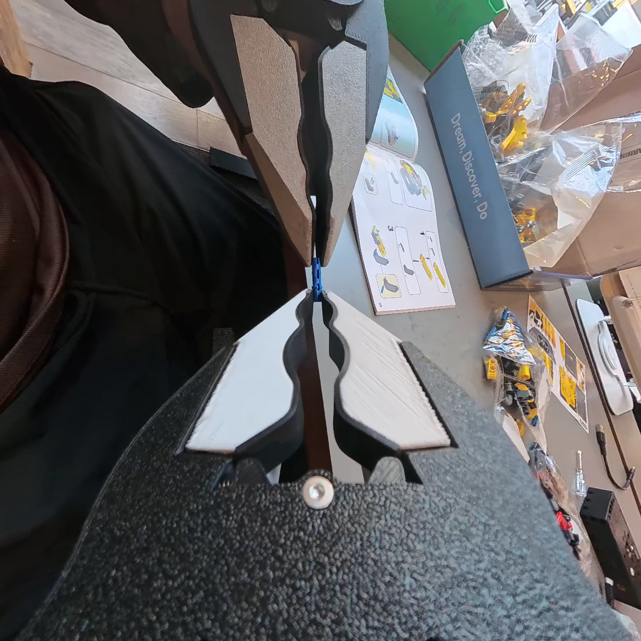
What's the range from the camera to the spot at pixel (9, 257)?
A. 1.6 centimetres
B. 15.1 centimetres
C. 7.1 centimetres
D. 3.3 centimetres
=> B
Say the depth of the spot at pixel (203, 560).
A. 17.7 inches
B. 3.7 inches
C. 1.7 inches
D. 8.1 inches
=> C
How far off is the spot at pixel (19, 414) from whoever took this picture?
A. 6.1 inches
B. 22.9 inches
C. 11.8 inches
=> A
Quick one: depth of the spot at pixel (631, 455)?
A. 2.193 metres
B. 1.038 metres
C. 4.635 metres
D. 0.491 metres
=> D
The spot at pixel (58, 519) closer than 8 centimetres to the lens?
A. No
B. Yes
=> A
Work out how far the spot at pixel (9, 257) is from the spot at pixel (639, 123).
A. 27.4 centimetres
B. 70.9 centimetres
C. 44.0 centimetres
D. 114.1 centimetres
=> B
